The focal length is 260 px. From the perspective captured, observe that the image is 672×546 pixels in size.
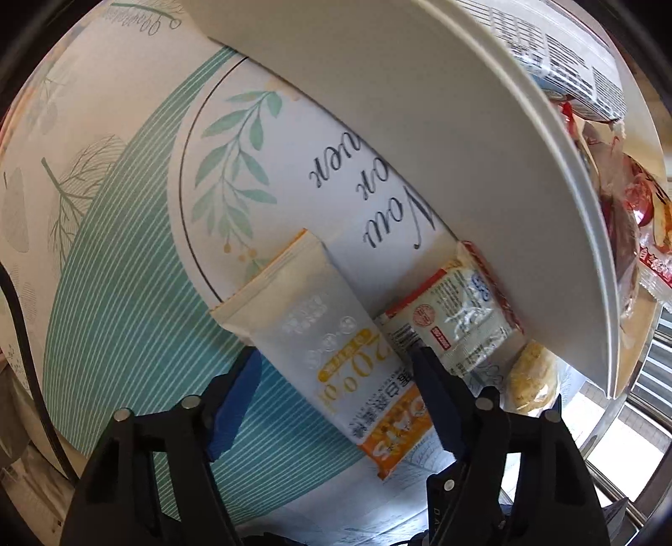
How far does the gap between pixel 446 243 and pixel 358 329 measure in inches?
2.25

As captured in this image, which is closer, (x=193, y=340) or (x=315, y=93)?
(x=315, y=93)

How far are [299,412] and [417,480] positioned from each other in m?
0.127

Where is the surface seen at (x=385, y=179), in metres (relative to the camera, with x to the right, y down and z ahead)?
(0.022, -0.046, 0.104)

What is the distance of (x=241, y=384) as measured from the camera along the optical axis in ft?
0.284

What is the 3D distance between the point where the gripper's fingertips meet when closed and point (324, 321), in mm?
33

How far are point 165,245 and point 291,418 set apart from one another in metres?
0.106

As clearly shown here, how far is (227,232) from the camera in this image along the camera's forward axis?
0.329 ft

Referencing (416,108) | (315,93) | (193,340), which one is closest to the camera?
(416,108)

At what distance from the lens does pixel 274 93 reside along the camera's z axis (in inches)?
3.53

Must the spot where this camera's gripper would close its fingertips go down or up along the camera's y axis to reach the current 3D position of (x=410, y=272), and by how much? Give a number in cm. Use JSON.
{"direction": "up", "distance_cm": 4.0}

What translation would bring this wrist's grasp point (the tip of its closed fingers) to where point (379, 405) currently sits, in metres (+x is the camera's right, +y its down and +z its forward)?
(0.021, 0.021, -0.020)

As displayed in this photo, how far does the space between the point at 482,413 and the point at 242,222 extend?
11.2 cm

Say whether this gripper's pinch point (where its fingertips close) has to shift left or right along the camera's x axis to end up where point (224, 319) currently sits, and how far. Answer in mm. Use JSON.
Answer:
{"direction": "left", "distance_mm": 44}

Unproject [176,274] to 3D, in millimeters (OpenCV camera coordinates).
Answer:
(-71, -4, 100)

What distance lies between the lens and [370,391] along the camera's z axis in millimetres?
109

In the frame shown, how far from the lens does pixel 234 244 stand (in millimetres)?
102

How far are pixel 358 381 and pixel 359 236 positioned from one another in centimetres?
6.3

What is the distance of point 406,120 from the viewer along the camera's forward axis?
66 millimetres

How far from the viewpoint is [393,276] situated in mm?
113

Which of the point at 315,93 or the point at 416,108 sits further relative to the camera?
the point at 315,93

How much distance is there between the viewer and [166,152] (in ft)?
0.288

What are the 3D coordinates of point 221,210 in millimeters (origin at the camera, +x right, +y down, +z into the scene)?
(-47, -31, 98)

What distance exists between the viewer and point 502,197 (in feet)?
0.202

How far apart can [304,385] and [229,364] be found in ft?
0.127

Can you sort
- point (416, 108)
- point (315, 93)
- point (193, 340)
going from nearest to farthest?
point (416, 108) < point (315, 93) < point (193, 340)

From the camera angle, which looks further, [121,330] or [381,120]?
[121,330]
